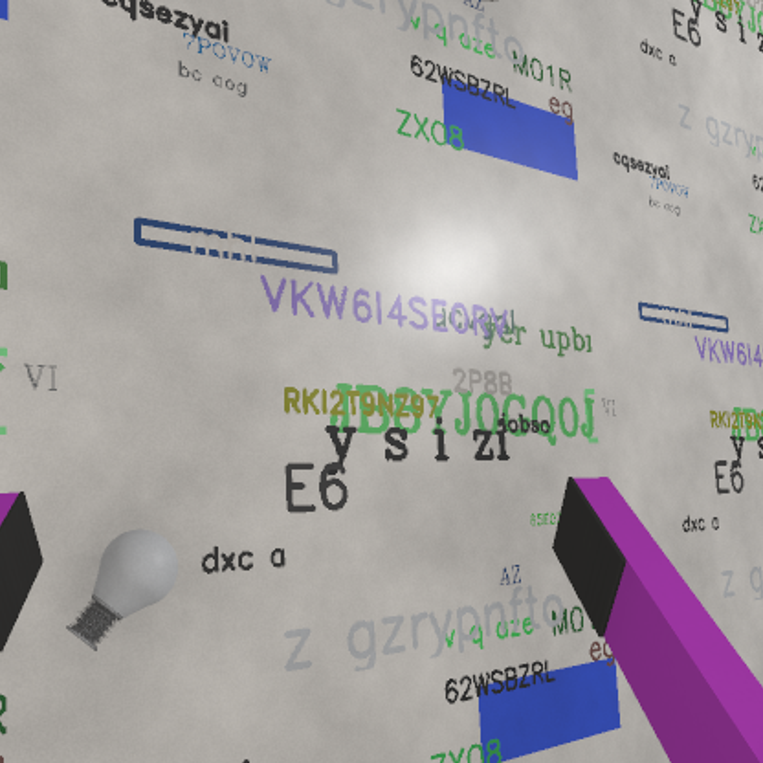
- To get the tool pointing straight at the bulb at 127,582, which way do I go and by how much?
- 4.9 centimetres left, 5.4 centimetres down
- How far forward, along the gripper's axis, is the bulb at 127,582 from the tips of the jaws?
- 4.0 centimetres
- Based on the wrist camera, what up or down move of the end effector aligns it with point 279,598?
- 9.1 centimetres down
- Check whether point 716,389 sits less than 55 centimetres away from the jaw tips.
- yes
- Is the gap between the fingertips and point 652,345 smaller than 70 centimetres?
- yes
